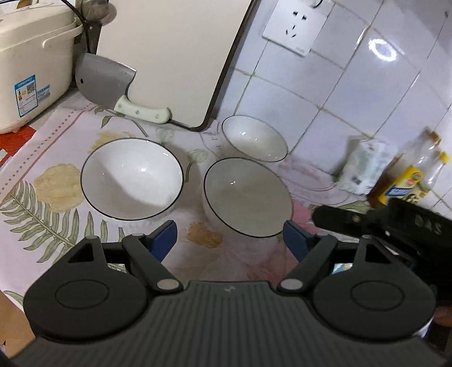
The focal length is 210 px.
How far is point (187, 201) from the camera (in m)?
0.289
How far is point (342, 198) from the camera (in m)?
0.425
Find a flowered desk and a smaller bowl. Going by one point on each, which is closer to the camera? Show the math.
Flowered desk: pixel (240, 260), depth ≈ 25.5 cm
Smaller bowl: pixel (254, 138), depth ≈ 38.5 cm
Comparison: 25.5 < 38.5
Closer to the camera: flowered desk
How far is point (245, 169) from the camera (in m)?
0.297
